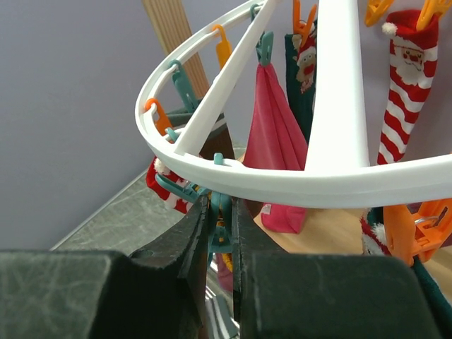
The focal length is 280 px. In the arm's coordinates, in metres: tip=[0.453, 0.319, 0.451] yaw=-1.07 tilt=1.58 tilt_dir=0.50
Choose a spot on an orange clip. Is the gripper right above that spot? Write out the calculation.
Orange clip: at (162, 118)
Where the gripper would land: (221, 202)
Gap right in the image ≈ -0.058 m
Gap up in the image ≈ 0.100 m
Image right, in the arm's axes = (cos(yaw), sin(yaw)) = (cos(-1.07), sin(-1.07)) = (0.480, -0.877)
Image up, in the arm's axes = (-sin(yaw), cos(yaw)) = (0.877, 0.480)
Move = gap right × image right + gap up × image up = -0.058 × (0.480, -0.877) + 0.100 × (0.877, 0.480) = (0.060, 0.099) m
Target = tip + move = (0.453, 0.319) + (0.060, 0.099) = (0.513, 0.418) m
Distance to move = √(0.060² + 0.099²) = 0.116 m
Lined up (within 0.02 m)? 0.116 ≥ 0.02, so no
